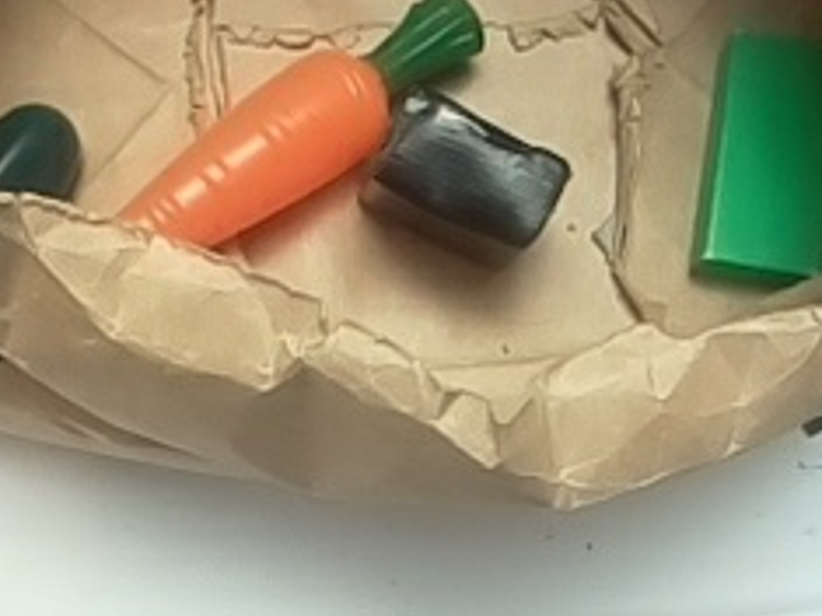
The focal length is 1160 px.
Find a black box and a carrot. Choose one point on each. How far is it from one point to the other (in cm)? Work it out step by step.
Black box: pixel (466, 169), depth ≈ 25.4 cm
Carrot: pixel (271, 145), depth ≈ 27.6 cm
Gap in the image plane ≈ 4.5 cm
Depth gap = 27.6 - 25.4 = 2.2 cm
Straight-line distance = √(gap in the image plane² + depth gap²) = √(4.5² + 2.2²) = 5.0 cm
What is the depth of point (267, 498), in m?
0.292
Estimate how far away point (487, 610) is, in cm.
28.8
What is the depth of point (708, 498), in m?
0.289
